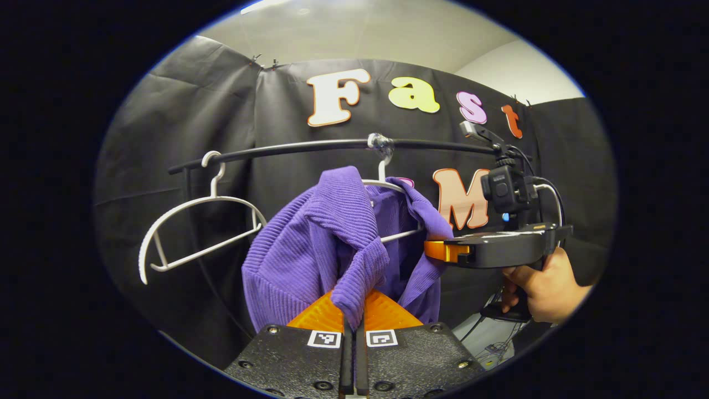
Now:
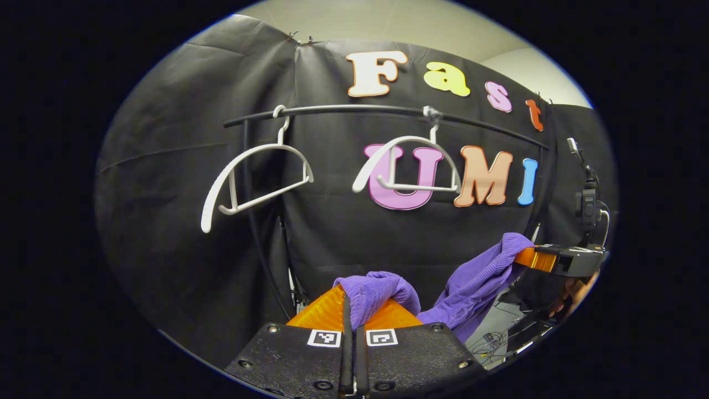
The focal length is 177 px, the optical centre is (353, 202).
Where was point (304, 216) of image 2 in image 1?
hidden
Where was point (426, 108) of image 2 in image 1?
[372, 137]
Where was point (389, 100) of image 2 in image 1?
[349, 127]
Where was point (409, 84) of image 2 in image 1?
[372, 106]
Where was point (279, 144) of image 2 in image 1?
[212, 196]
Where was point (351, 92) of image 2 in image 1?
[311, 121]
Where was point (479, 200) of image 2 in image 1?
[459, 226]
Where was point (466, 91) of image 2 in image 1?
[435, 106]
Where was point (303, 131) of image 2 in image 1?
[262, 169]
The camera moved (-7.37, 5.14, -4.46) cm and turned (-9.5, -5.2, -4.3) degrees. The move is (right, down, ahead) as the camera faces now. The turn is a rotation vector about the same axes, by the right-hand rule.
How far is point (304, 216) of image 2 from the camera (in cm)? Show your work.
Match in image 1: hidden, so can't triangulate
Depth by eye ~ 70.3 cm
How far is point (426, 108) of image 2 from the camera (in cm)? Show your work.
Match in image 1: (372, 137)
Lens distortion: too large to triangulate
Depth by eye ~ 26.8 cm
